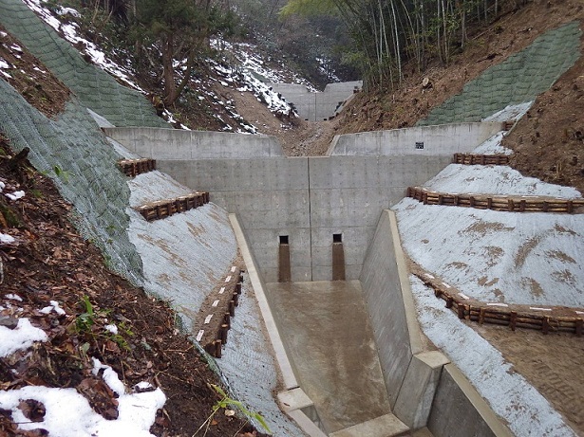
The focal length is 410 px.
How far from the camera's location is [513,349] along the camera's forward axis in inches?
429

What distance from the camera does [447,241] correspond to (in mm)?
16609

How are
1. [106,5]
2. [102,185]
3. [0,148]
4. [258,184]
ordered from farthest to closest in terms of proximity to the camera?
[106,5] > [258,184] > [102,185] > [0,148]

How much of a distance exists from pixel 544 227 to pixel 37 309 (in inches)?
603

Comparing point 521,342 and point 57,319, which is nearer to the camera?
point 57,319

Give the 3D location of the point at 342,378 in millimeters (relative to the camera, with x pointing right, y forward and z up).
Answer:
(1770, 14289, -5645)

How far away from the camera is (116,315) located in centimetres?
614

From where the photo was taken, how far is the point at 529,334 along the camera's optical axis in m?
11.4

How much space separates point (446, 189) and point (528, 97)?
26.2 feet

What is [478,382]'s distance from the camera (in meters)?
10.5

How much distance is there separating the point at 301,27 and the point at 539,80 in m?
47.0

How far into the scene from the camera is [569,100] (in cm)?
1873

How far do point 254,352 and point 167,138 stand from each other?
15.0 m

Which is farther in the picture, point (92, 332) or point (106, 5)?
point (106, 5)

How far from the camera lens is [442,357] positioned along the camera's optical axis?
11.6 m

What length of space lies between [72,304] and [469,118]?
25088mm

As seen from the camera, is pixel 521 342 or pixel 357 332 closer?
pixel 521 342

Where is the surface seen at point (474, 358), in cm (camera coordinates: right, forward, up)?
(497, 1107, -383)

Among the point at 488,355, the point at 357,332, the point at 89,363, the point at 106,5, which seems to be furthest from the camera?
the point at 106,5

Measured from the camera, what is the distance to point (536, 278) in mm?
12961

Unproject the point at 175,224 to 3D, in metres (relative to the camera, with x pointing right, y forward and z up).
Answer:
(-4.65, 16.19, -0.23)

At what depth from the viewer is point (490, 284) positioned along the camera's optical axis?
1322 cm

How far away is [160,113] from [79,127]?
1014cm
